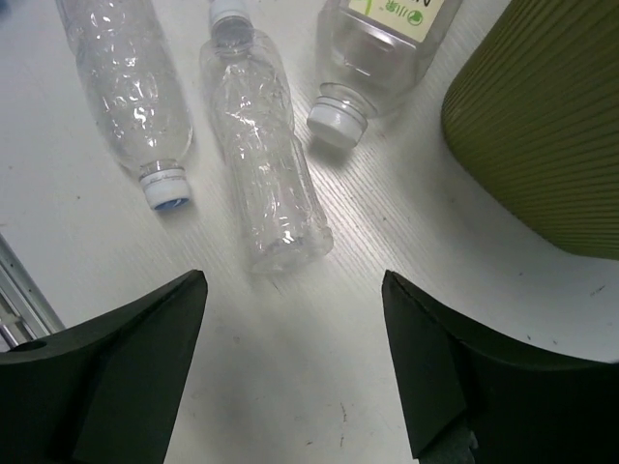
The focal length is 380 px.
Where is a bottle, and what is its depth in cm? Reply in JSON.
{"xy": [117, 41], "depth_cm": 27.4}
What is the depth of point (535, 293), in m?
0.305
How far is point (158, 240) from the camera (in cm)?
30.2
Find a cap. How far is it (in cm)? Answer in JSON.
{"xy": [166, 188], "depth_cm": 25.8}
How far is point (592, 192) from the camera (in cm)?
21.2
